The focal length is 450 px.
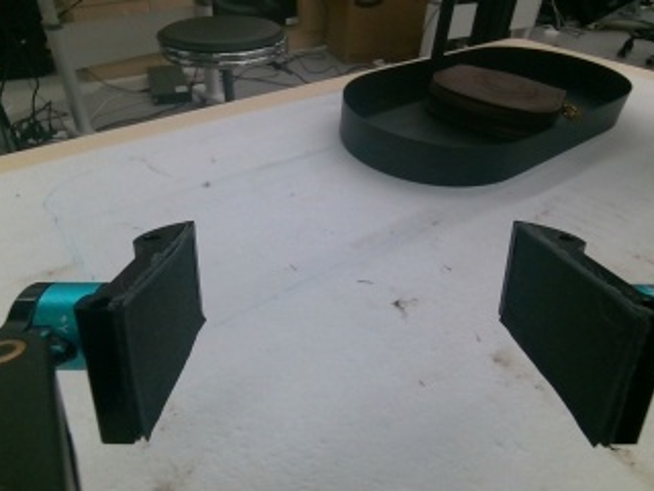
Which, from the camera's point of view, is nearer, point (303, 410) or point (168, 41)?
point (303, 410)

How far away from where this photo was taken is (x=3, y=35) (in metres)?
1.984

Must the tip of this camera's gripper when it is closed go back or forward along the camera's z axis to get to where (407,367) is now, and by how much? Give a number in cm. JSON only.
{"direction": "forward", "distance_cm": 7.7}

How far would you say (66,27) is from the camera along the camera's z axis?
1407mm

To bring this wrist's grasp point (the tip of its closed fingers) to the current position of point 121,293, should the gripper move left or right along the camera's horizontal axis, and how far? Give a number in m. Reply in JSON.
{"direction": "left", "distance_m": 0.040}

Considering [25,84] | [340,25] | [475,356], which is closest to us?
[475,356]

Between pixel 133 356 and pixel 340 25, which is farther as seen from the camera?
pixel 340 25

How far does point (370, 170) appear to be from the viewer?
321 mm

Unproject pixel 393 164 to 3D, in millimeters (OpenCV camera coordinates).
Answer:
(46, -56, 309)

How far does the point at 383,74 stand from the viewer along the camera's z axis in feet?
1.303

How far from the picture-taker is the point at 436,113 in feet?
1.298

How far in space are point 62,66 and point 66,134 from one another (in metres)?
0.271

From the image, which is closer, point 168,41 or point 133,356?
point 133,356

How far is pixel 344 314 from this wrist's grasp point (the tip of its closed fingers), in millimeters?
102

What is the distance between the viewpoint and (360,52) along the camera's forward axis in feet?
8.378

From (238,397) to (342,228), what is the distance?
123 millimetres

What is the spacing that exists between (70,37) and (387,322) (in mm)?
1657

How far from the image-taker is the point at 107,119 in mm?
1838

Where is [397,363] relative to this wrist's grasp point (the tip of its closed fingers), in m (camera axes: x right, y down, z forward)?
(0.024, 0.043, 0.078)

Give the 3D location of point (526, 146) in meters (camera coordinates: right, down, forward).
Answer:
(0.137, -0.068, 0.310)

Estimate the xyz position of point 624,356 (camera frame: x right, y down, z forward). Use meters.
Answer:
(0.047, 0.018, 0.072)

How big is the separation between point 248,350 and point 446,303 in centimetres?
9.9

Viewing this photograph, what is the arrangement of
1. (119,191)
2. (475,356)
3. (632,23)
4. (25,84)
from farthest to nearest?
(632,23) > (25,84) > (119,191) > (475,356)

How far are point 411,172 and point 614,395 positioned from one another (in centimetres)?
24.4

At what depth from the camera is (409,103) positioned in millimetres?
423

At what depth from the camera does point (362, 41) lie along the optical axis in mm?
2519

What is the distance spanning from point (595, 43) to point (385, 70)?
3.556 metres
